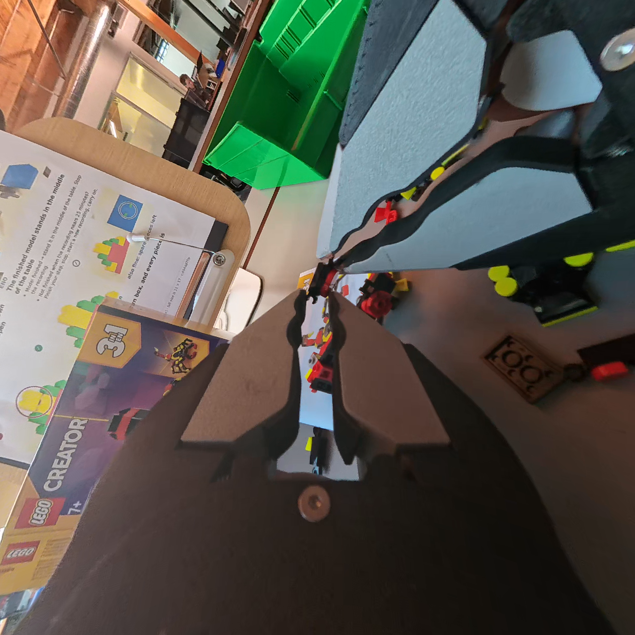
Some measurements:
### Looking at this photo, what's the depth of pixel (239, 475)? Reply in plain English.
The range from the camera to pixel (239, 475) is 5.7 centimeters.

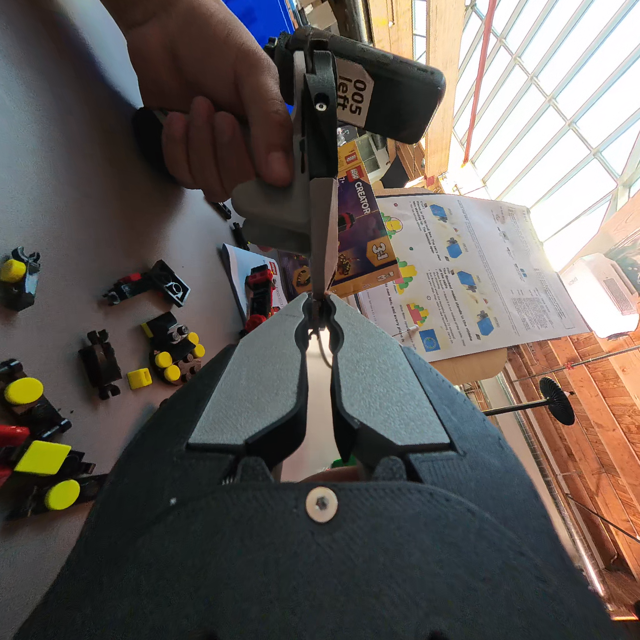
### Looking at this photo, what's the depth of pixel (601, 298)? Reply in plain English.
The range from the camera to pixel (601, 298) is 239.4 centimeters.

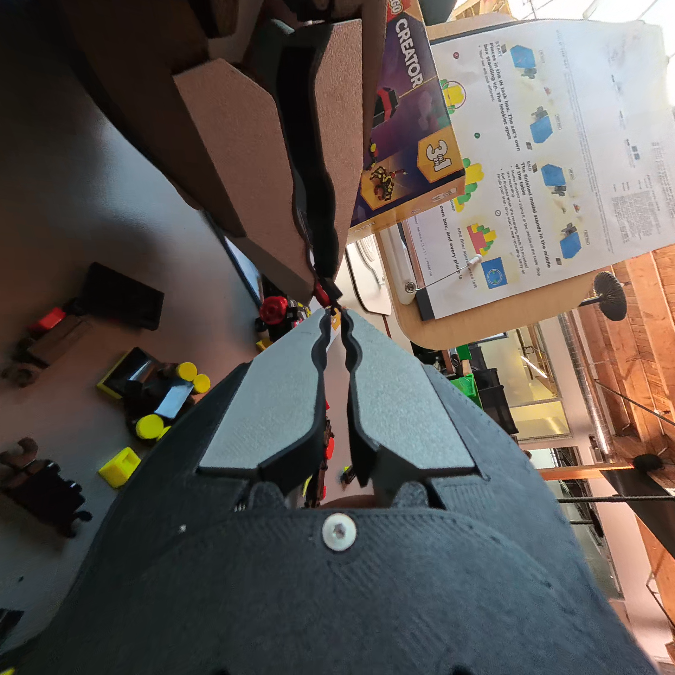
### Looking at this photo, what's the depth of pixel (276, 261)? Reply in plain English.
The range from the camera to pixel (276, 261) is 10.8 centimeters.

